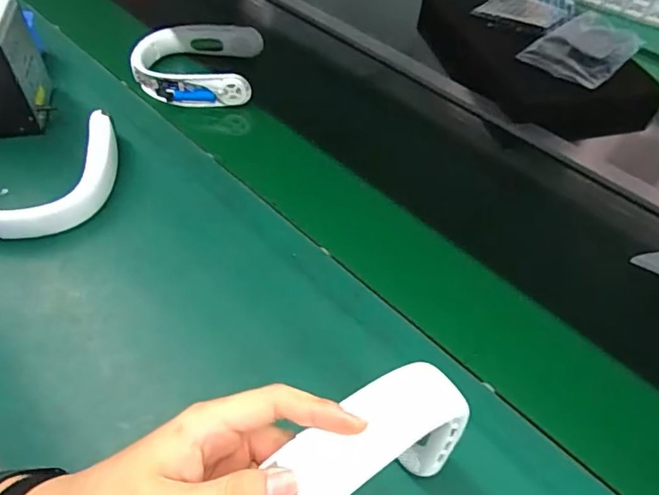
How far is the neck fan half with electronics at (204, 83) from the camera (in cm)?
83.2
